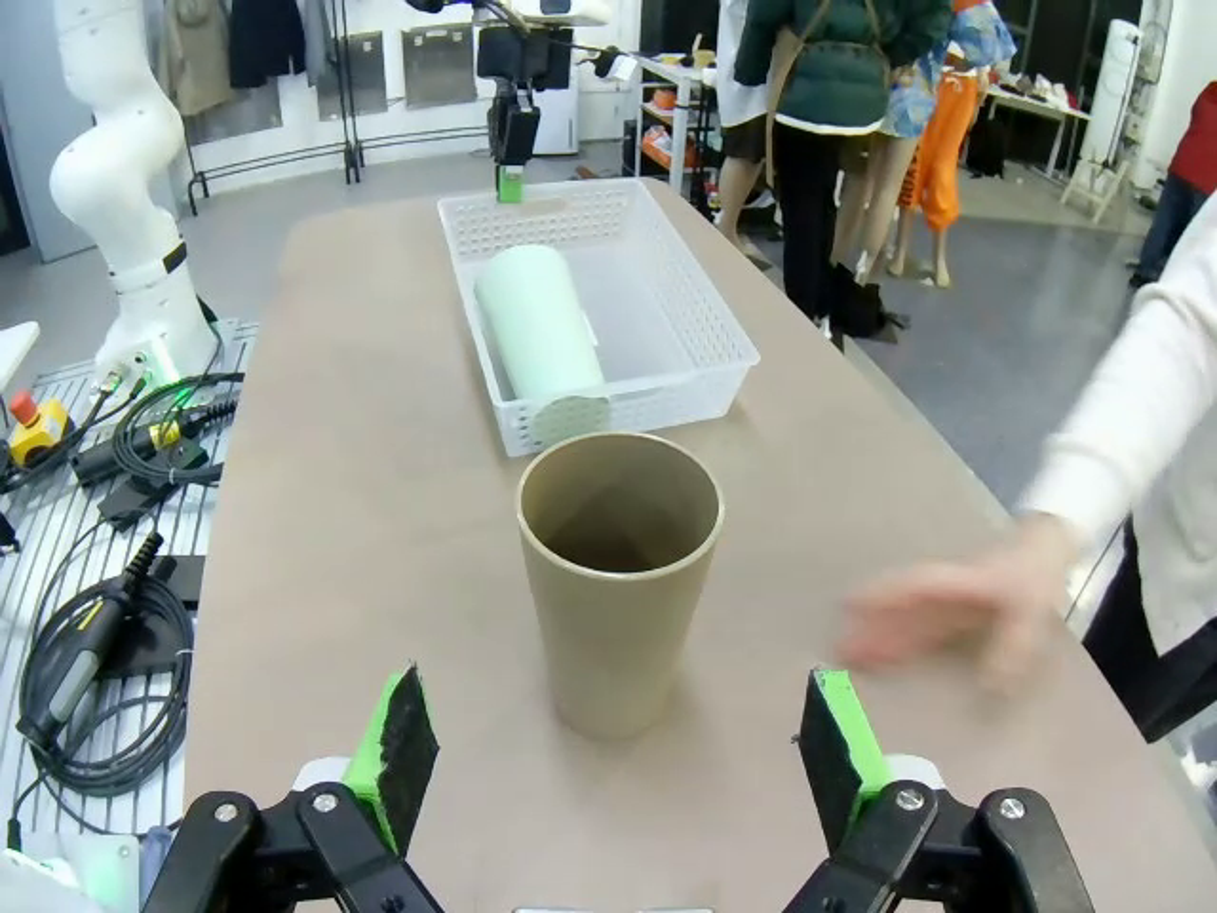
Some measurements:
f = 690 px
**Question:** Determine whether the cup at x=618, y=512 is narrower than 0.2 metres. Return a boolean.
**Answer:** True

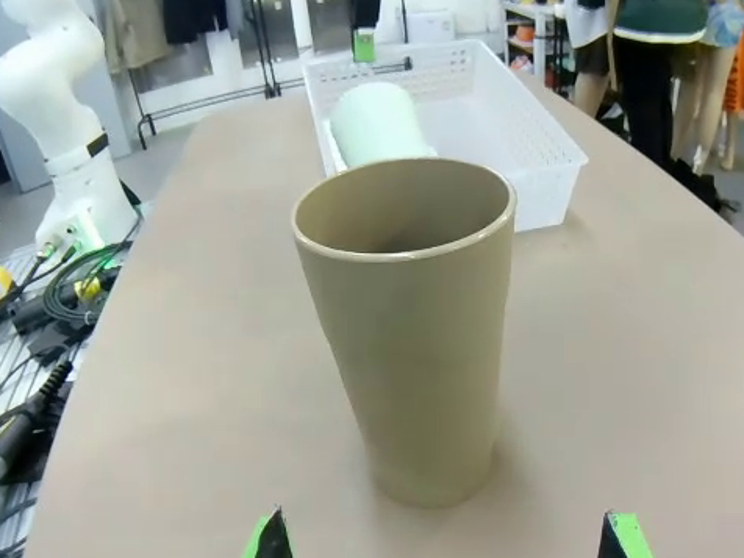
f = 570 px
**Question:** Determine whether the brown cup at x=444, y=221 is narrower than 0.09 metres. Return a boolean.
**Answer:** True

